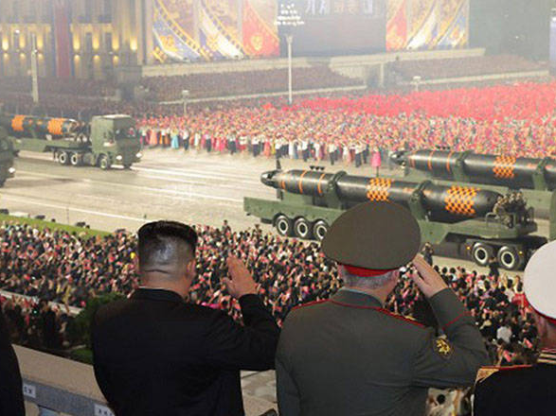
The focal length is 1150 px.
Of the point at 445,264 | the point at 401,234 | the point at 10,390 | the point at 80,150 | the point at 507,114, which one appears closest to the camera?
the point at 401,234

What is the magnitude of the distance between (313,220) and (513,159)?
5557 mm

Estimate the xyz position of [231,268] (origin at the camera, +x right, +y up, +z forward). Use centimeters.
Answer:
(-22, -28, 537)

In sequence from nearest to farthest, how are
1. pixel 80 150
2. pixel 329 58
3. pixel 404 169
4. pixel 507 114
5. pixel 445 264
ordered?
pixel 445 264 → pixel 404 169 → pixel 80 150 → pixel 507 114 → pixel 329 58

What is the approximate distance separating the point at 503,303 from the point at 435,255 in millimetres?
10776

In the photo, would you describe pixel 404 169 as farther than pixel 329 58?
No

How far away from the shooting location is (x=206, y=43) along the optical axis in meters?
60.0

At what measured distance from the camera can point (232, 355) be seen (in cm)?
497

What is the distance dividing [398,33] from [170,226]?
66.1m

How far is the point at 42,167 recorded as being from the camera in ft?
128

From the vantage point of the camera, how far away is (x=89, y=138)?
131 ft

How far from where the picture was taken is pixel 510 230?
23831 mm

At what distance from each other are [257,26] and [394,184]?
3799 cm

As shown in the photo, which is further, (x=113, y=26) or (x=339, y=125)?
(x=113, y=26)

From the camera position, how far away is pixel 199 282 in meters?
16.4

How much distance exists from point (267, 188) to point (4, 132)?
8.49 metres

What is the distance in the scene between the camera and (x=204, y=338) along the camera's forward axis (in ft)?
16.3

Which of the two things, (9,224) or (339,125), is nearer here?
(9,224)

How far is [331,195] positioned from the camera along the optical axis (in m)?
27.4

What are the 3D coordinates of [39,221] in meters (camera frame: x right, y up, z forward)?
(-5.60, -0.32, 27.25)

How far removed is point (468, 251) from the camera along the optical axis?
24.5 meters

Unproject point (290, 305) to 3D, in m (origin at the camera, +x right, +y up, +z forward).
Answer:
(0.16, -1.29, 15.12)

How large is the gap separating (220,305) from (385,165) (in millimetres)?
24082
